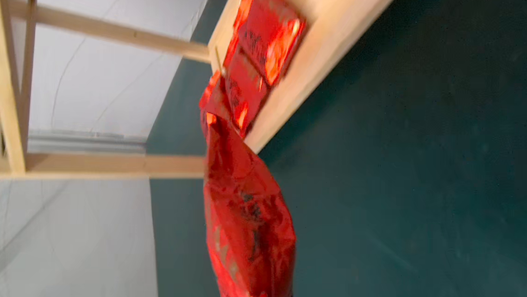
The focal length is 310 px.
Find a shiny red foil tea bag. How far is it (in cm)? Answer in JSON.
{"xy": [270, 26], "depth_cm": 27.1}
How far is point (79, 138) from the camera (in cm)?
76.2
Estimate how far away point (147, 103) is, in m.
0.713
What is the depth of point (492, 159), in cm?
16.2
